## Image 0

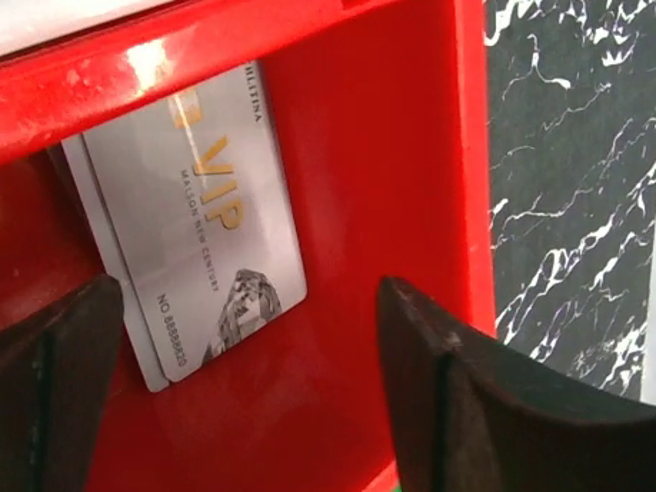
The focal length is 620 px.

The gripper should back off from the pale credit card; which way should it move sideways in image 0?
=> right
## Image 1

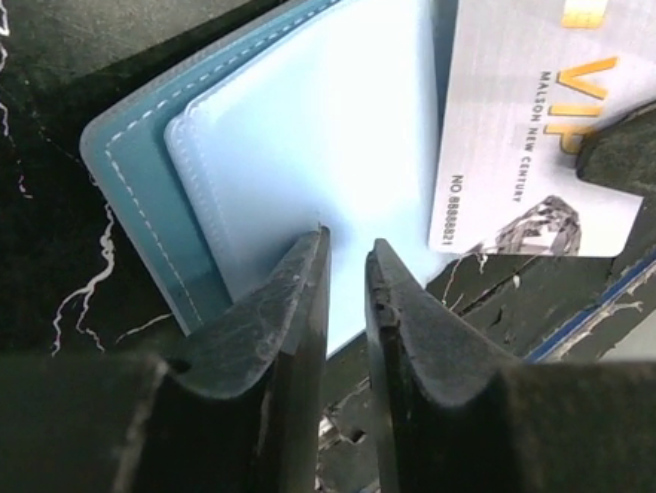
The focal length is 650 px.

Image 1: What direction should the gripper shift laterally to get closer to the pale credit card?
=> right
